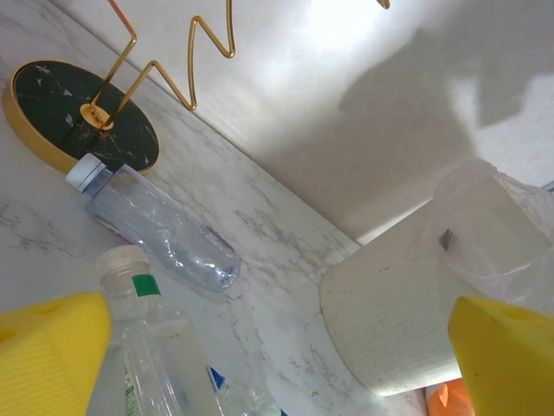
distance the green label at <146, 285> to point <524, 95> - 69 centimetres
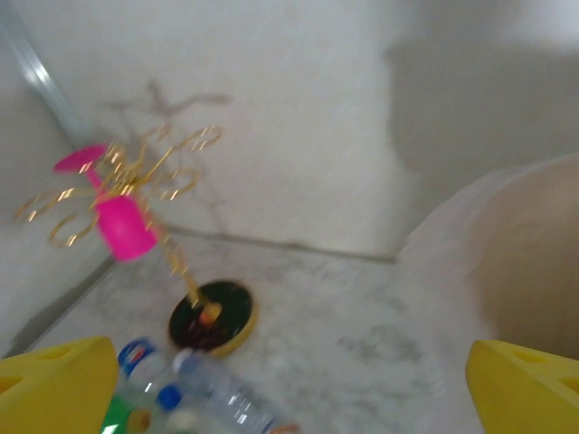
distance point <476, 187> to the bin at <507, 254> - 6 centimetres
